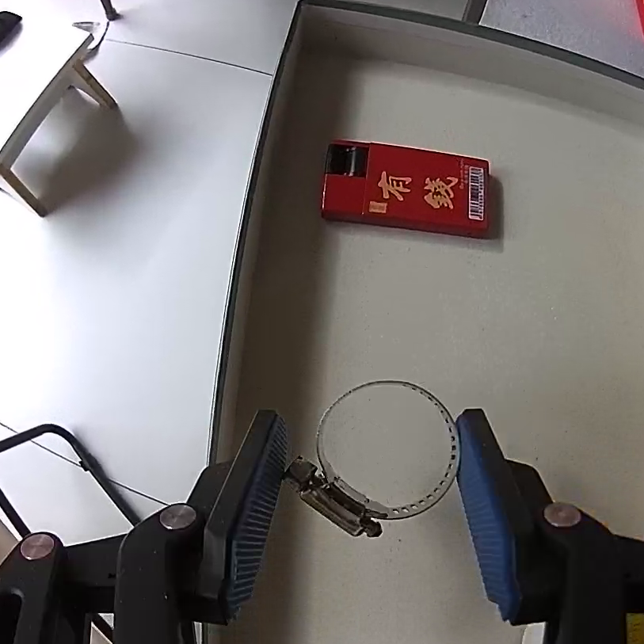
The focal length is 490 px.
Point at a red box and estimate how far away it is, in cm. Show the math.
Location: (382, 184)
Edges: (323, 177), (487, 198)
Size in pixels = sqrt((487 - 323)^2 + (198 - 177)^2) = 165 px
Physical size ≈ 6.7 cm
Depth = focal length * physical size / size in pixels = 490 * 6.7 / 165 = 19.9 cm
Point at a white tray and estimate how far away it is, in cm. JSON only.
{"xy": [562, 323], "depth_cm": 20.0}
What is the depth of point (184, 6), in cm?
79.6
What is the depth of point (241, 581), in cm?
7.1
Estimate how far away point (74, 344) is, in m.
0.668
